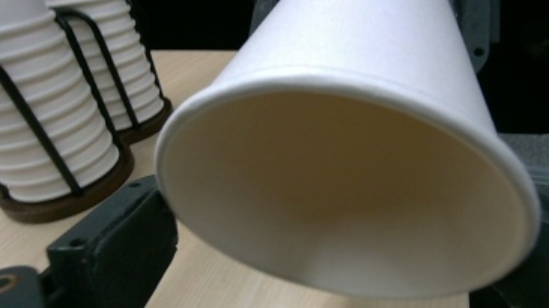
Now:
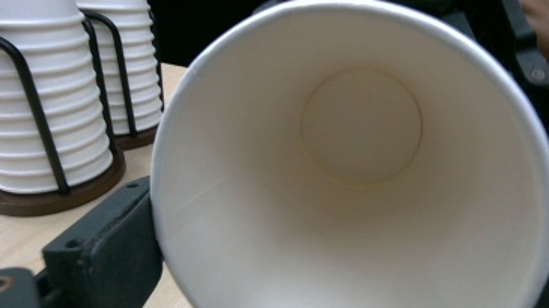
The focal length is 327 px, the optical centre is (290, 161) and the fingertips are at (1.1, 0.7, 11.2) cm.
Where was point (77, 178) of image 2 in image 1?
[87, 178]
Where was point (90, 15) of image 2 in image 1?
[64, 12]
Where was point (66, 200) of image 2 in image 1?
[82, 201]
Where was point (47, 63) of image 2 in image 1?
[28, 69]
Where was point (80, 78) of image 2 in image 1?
[67, 79]
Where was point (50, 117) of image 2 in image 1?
[45, 123]
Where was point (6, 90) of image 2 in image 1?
out of view
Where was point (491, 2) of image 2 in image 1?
out of view
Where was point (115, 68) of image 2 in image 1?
[101, 63]
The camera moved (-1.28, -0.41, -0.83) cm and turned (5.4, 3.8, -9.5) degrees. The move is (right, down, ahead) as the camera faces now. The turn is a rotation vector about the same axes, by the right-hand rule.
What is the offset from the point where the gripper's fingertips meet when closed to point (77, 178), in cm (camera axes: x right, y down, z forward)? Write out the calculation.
Same point in image 1: (87, 178)
Lens distortion: small
Corrected for the turn = (87, 178) rotated by (-5.4, -3.8, 9.5) degrees = (52, 173)
Shift in x = 52 - 77 = -25 px
Pixels from centre = 52 - 290 = -238 px
Depth = (focal length * move right - pixels from centre * move ahead) / shift = (327 * (-1.28) - (-238) * (-0.83)) / (-25) = (-418.56 - 197.54) / (-25) = -616.1 / (-25) = 24.6 cm
Right of the camera ≈ -16.2 cm
Down from the camera ≈ 1.3 cm
Offset = (right, down, depth) - fingertips = (-16.2, 1.3, 24.6) - (1.1, 0.7, 11.2) = (-17.3, 0.6, 13.4) cm
If I closed now, would that point be between the fingertips? no
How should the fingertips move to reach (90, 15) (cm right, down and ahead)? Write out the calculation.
Same point in image 1: (64, 12)
Lens distortion: small
Corrected for the turn = (64, 12) rotated by (-5.4, -3.8, 9.5) degrees = (67, 5)
Shift in x = 67 - 90 = -23 px
Pixels from centre = 67 - 290 = -223 px
Depth = (focal length * move right - pixels from centre * move ahead) / shift = (327 * (-1.28) - (-223) * (-0.83)) / (-23) = (-418.56 - 185.09) / (-23) = -603.65 / (-23) = 26.2 cm
Right of the camera ≈ -16.1 cm
Down from the camera ≈ -11.9 cm
Offset = (right, down, depth) - fingertips = (-16.1, -11.9, 26.2) - (1.1, 0.7, 11.2) = (-17.2, -12.6, 15.0) cm
If I closed now, would that point be between the fingertips? no
